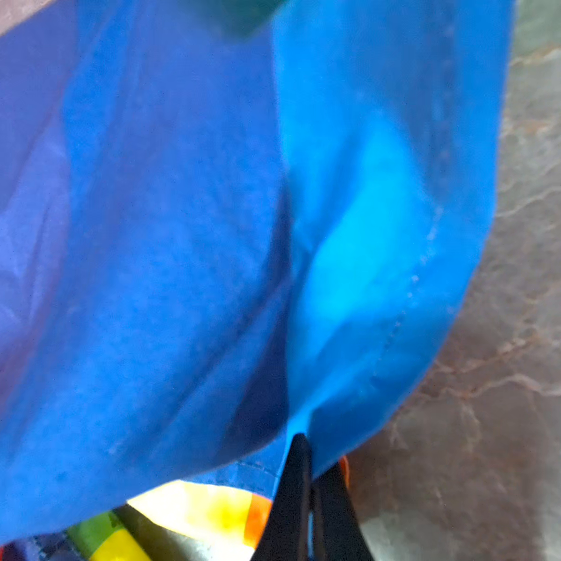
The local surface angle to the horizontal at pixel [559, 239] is 0 deg.
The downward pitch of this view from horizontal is 62 deg.
